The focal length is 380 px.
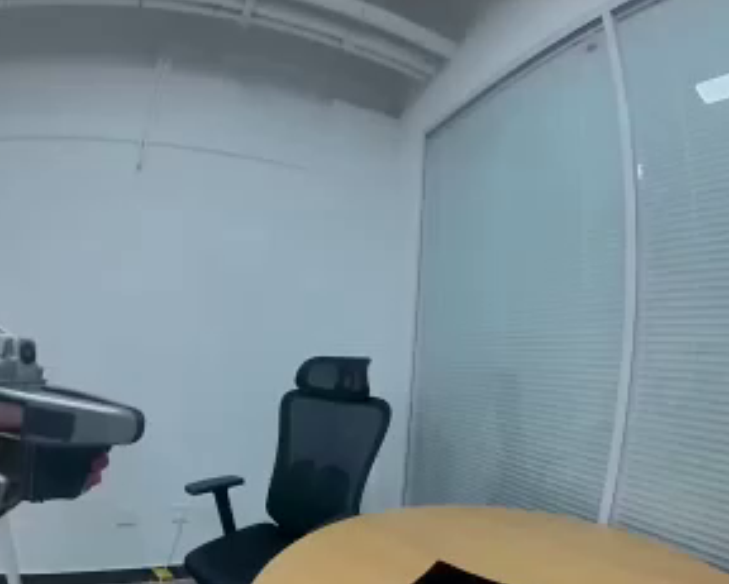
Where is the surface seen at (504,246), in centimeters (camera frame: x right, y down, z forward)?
(52.0, -18.7, 142.7)

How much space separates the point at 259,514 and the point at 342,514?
66.4 centimetres

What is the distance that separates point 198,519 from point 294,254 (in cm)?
136.0

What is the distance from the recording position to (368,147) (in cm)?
215.7

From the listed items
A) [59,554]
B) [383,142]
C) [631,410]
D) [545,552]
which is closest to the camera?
[545,552]

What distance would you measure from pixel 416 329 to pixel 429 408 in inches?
15.81

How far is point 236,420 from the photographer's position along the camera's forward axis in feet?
5.409

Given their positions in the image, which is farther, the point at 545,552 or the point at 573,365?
the point at 573,365

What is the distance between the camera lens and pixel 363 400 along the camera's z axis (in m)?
1.383

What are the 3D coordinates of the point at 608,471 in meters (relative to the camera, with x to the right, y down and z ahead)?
(0.674, 0.449, 0.840)

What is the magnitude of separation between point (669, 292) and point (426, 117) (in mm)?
1572

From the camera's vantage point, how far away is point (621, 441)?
0.841m

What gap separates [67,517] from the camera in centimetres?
126.2

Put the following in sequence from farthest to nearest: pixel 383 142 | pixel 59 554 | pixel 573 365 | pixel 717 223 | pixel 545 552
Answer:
pixel 383 142, pixel 59 554, pixel 573 365, pixel 717 223, pixel 545 552

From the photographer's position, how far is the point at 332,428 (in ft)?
4.542

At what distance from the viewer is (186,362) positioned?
1618 mm

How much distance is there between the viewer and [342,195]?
6.685 ft

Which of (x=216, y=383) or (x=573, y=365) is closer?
(x=573, y=365)

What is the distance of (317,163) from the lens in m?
2.033

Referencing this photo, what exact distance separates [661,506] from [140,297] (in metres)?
2.022

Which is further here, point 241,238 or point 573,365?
point 241,238

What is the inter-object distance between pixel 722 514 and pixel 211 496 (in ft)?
6.275

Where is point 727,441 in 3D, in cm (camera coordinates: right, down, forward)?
(81.7, 26.7, 60.4)
